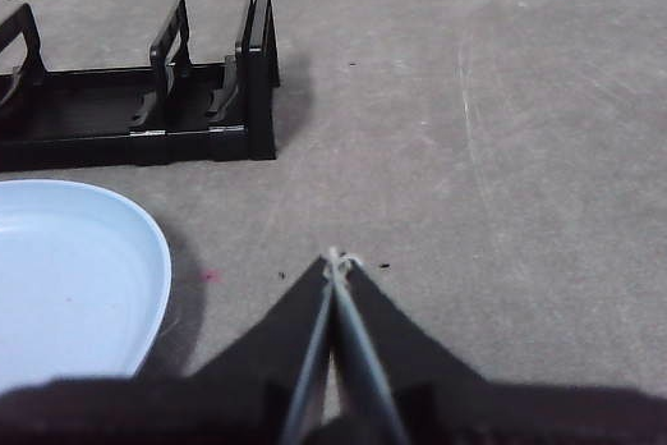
lateral correction for the blue plate at (30, 281): Left.
fingers-to-blue plate at (30, 281) vertical offset, gripper frame: Down 9.1 cm.
gripper tip distance to the rack at (101, 102): 35.3 cm.
tool tip to the blue plate at (30, 281) along axis: 13.4 cm.
